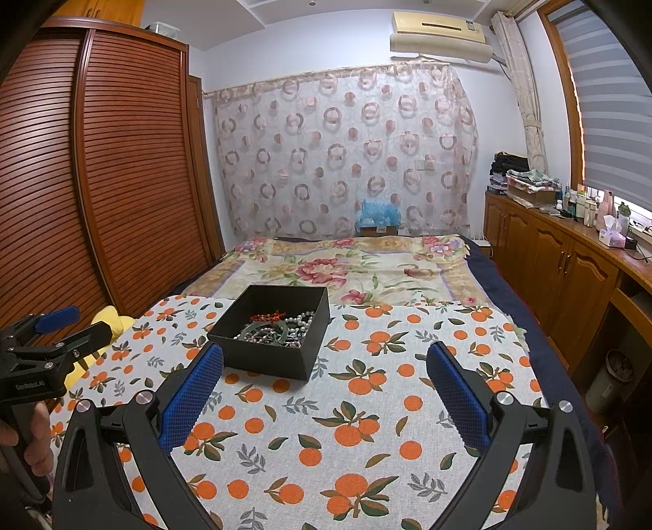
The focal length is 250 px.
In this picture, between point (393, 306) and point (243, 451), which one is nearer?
point (243, 451)

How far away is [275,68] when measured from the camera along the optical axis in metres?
1.627

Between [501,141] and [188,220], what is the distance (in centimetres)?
244.4

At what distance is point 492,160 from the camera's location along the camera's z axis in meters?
1.652

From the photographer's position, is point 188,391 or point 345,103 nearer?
point 188,391

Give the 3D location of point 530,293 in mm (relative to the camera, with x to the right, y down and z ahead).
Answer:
(1313, 116, 1199)

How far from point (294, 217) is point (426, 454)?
2186mm

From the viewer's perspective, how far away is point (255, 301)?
39.0cm

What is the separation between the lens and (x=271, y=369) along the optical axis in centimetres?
28.3

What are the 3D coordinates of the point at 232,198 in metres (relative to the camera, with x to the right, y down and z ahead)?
(-0.879, -0.732, 2.220)

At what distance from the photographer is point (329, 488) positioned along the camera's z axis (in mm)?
159

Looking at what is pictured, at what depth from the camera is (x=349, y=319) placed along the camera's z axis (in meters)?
0.376

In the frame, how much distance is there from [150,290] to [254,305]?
0.865m

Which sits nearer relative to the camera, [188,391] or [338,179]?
[188,391]

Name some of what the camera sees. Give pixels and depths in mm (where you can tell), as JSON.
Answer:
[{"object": "yellow plush toy", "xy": [109, 321]}, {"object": "orange-print cloth", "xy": [366, 407], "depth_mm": 237}, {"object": "black open box", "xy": [265, 357], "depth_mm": 272}]

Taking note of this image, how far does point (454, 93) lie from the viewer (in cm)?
145.8

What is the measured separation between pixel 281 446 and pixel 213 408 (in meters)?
0.099

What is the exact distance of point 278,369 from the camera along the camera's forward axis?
0.913 feet
